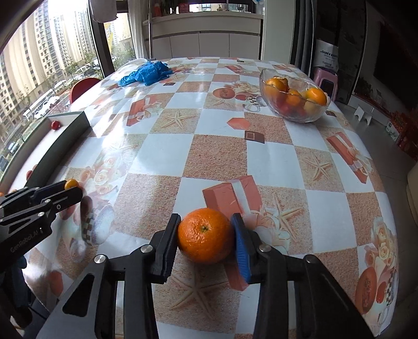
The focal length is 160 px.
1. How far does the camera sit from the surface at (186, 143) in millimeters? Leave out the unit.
186
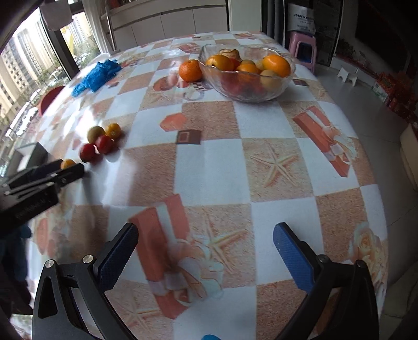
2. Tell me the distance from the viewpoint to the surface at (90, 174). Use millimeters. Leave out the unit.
154
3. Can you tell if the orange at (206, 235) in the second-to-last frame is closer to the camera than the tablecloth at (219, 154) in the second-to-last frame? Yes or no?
Yes
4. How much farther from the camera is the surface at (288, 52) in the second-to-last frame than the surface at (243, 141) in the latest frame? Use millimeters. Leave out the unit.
793
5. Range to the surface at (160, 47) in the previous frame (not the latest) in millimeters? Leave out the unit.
1152
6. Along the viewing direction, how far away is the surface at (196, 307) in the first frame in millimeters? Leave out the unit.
87
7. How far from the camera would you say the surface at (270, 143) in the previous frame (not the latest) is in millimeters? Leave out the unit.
182
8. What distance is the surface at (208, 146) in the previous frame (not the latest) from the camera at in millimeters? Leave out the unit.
181
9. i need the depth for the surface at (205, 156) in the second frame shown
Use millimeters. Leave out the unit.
148
